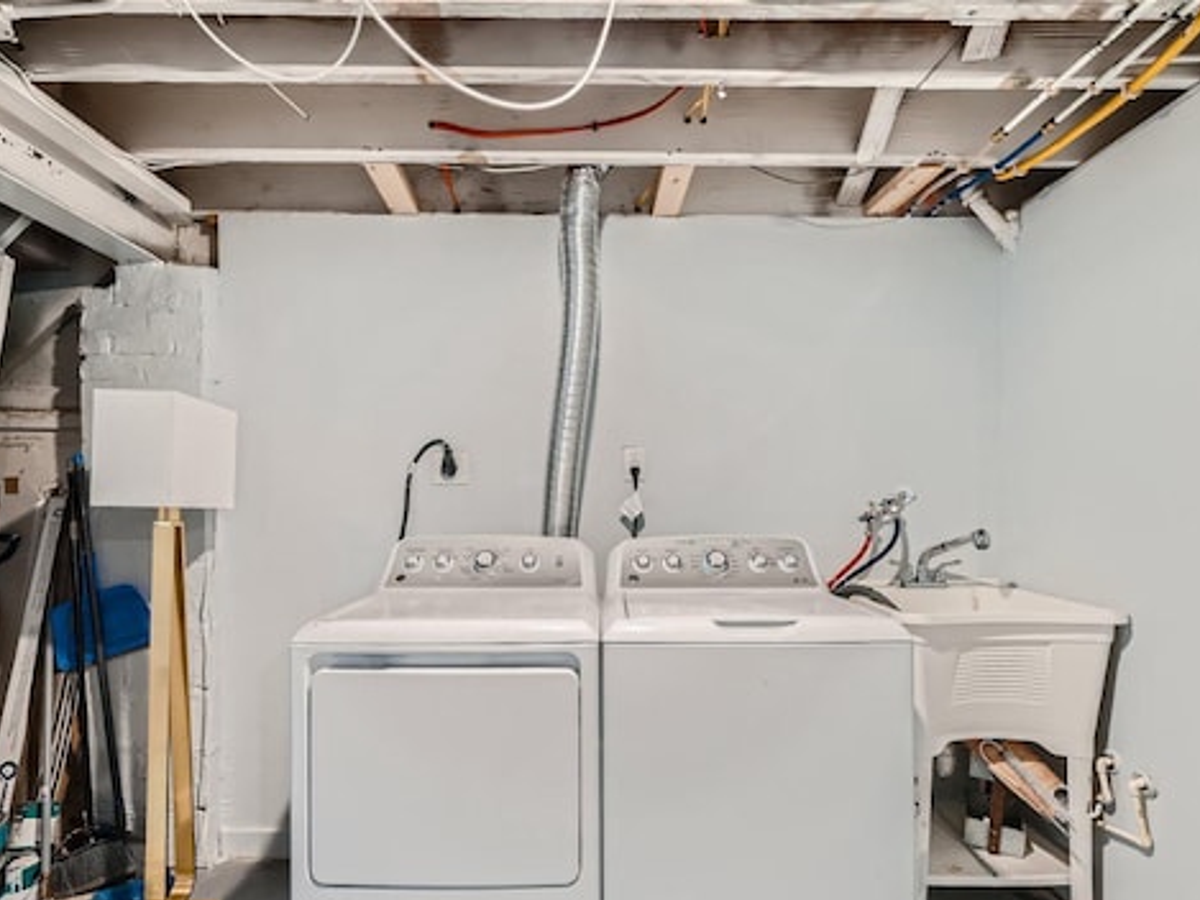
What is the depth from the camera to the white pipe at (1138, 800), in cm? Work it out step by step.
Edge pixels: (1099, 755), (1150, 854)
True size across the view ~ 29.1 cm
Size in pixels = sqrt((1150 - 1099)**2 + (854 - 755)**2) = 111 px
Focal length ~ 780 px
Distance = focal length * true size / size in pixels = 780 * 29.1 / 111 = 204.5 cm
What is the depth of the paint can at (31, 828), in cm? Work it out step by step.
Edge pixels: (10, 825), (61, 825)
True size across the view ~ 14.6 cm
Size in pixels = 61 - 10 = 51 px
Distance = focal length * true size / size in pixels = 780 * 14.6 / 51 = 223.3 cm
